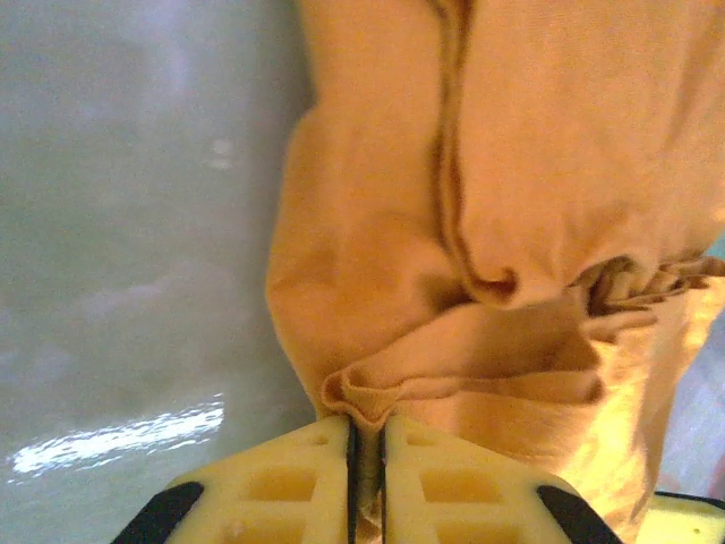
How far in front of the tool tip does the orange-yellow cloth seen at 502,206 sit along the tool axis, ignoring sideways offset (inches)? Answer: ~1.9 in
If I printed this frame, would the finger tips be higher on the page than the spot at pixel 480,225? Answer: no
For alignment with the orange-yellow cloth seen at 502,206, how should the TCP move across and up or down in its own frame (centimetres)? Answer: 3.7 cm right, then 2.8 cm up
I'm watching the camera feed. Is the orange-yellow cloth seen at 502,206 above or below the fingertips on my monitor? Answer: above
